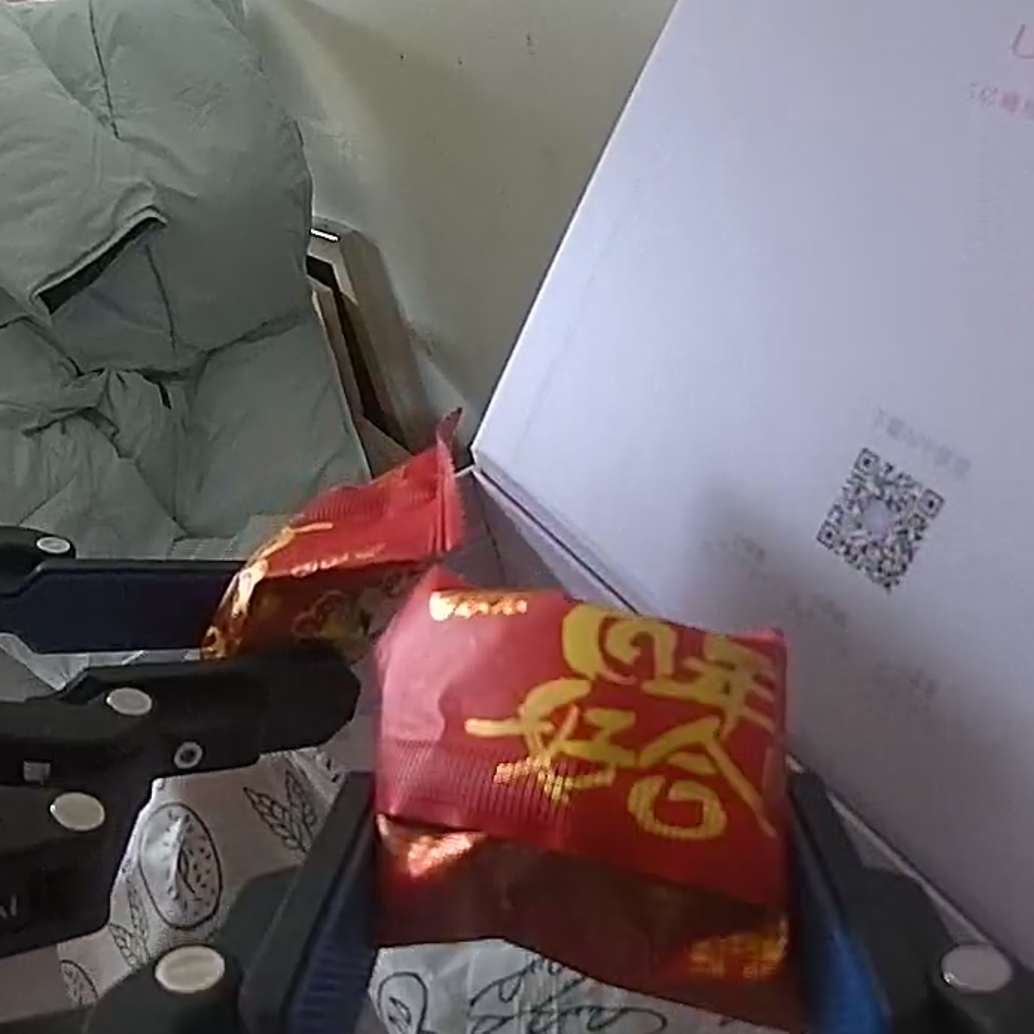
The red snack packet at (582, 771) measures 4.8 centimetres across.
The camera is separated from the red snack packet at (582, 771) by 9.4 centimetres.
